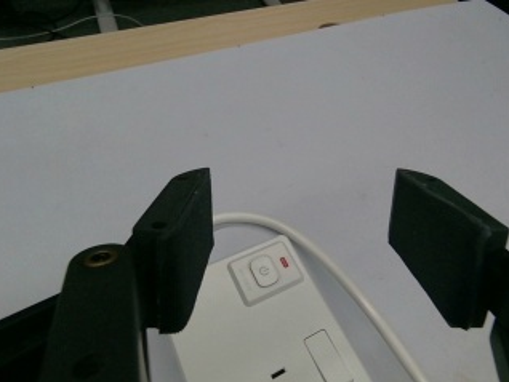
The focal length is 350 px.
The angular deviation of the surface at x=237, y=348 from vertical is 89 deg.
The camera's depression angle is 55 deg.
